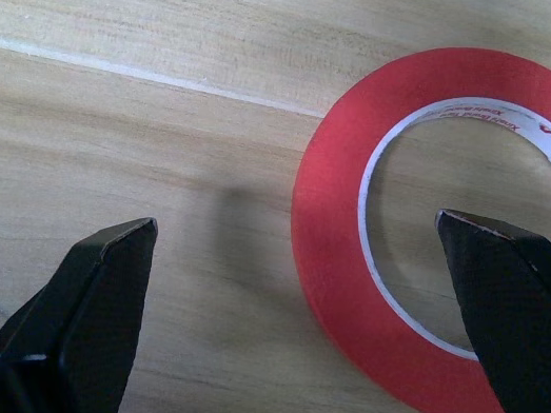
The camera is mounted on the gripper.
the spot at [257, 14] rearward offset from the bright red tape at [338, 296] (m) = 0.026
